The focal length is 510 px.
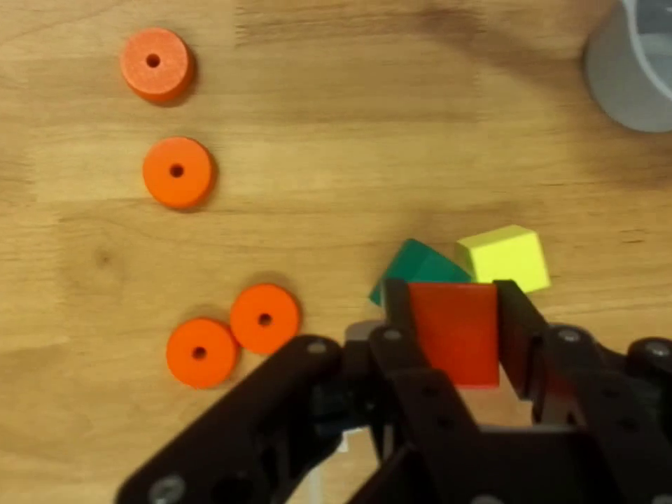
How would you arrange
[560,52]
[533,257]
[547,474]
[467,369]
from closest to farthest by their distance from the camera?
1. [547,474]
2. [467,369]
3. [533,257]
4. [560,52]

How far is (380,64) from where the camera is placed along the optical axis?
0.279m

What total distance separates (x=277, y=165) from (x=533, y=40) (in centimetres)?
15.6

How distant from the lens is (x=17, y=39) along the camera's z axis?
281 mm

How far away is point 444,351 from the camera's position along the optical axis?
0.157m

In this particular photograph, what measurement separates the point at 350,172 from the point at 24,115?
0.576ft

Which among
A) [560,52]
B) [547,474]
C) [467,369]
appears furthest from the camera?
[560,52]

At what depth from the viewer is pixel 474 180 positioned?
10.99 inches

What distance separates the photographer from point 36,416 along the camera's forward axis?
28.1cm

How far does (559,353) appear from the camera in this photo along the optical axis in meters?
0.117

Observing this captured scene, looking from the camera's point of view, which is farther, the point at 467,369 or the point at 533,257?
the point at 533,257

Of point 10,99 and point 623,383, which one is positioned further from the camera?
point 10,99

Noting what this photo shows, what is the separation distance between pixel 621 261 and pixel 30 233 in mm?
322

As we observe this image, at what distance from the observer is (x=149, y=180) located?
0.885ft

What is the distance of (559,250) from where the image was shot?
0.279 m

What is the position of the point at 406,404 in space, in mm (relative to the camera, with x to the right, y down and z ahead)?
(13, 28, 93)

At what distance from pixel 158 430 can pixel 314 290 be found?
4.45 inches

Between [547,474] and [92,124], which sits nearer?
[547,474]

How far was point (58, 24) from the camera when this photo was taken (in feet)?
0.921

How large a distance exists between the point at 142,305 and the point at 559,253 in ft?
0.752

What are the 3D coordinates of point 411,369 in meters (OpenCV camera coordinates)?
(0.016, 0.024, 0.106)

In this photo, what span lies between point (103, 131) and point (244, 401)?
0.749ft

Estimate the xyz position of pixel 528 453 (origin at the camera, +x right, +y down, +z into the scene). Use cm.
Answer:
(3.4, 3.5, 8.8)
